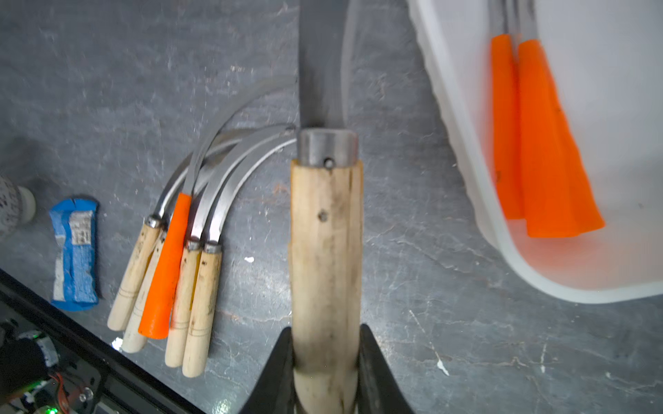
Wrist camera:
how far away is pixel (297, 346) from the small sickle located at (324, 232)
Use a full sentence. Pixel (297, 346) lies at a distance from the small sickle located at (324, 232) of about 0.036m.
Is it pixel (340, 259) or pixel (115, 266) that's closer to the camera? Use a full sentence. Pixel (340, 259) and pixel (115, 266) differ in depth, and the closer of them is pixel (340, 259).
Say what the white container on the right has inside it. Orange-handled tools
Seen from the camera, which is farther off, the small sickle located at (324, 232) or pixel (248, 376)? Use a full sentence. Between pixel (248, 376) and the small sickle located at (324, 232), the one that lies farther from the camera is pixel (248, 376).
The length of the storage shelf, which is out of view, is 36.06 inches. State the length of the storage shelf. 36.06 inches
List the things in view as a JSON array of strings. ["wooden-handled tool with a metal blade", "wooden-handled sickles", "orange-handled sickle", "white container", "orange-handled tools", "blue and white packet", "grey surface", "black gripper fingers"]
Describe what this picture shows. A gripper holds a wooden-handled tool with a metal blade above a grey surface, with a group of curved-bladed sickles and a blue packet on the left and a white container holding orange-handled tools on the right.
